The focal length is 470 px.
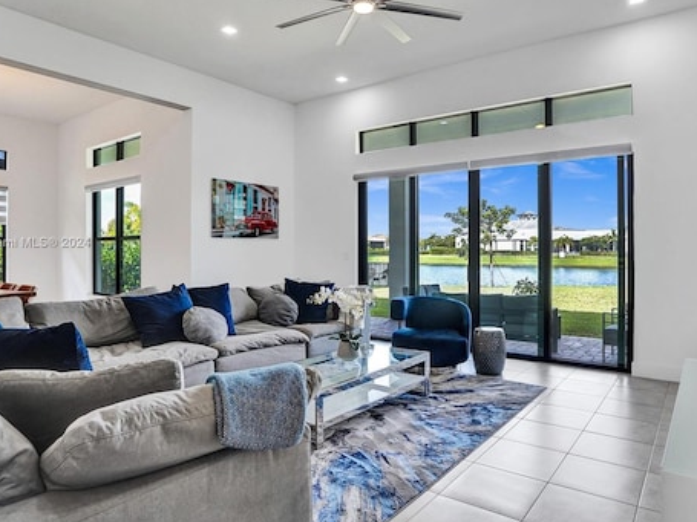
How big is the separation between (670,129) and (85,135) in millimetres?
8379

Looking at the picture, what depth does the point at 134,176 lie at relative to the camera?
271 inches

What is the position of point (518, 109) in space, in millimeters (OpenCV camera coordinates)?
(1933, -1718, 5076)

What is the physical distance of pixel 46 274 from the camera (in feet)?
28.0

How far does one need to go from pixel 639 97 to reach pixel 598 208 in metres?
1.14

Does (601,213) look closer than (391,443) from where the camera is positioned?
No

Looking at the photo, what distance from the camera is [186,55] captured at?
5362mm

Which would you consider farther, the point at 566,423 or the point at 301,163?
the point at 301,163

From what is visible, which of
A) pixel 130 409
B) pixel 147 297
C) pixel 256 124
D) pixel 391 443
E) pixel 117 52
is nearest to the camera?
pixel 130 409

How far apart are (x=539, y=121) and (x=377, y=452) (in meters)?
3.88

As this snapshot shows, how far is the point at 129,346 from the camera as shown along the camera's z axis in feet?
13.0

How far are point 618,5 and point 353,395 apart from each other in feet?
13.5

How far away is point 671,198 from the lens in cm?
412

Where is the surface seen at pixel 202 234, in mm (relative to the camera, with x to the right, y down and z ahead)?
(-1796, -335, 5991)

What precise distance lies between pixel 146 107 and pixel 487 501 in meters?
6.43

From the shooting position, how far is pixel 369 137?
641 centimetres

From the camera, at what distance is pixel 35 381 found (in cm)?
148

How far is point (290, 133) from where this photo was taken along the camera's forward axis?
7.08 metres

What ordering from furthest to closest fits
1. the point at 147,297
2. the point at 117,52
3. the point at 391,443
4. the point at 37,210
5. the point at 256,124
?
the point at 37,210 > the point at 256,124 > the point at 117,52 > the point at 147,297 > the point at 391,443

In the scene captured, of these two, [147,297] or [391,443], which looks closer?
[391,443]

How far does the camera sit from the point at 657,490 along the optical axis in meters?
2.36

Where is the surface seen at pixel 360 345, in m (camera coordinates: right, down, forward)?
(0.12, 0.70, 3.95)

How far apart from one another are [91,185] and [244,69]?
12.3 ft
